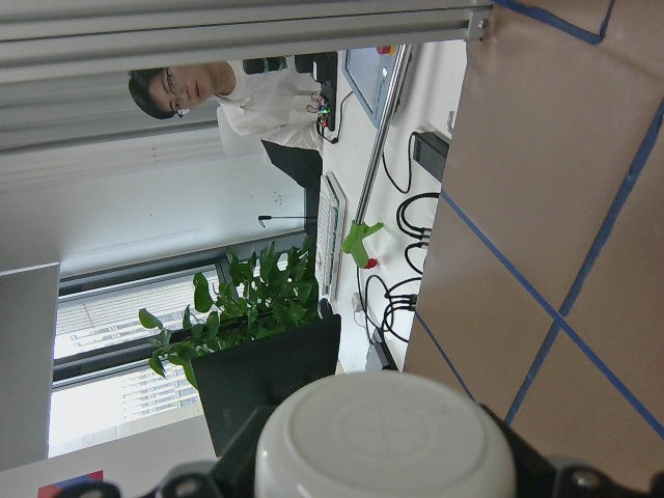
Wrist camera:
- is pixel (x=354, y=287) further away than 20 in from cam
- Yep.
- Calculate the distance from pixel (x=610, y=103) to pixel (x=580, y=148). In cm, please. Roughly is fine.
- Somewhere around 5 cm.
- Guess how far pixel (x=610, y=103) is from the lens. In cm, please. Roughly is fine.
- Somewhere near 38 cm.
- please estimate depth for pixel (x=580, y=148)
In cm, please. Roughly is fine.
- About 42 cm from the camera.
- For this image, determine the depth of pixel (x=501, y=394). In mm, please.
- It's 614 mm away.
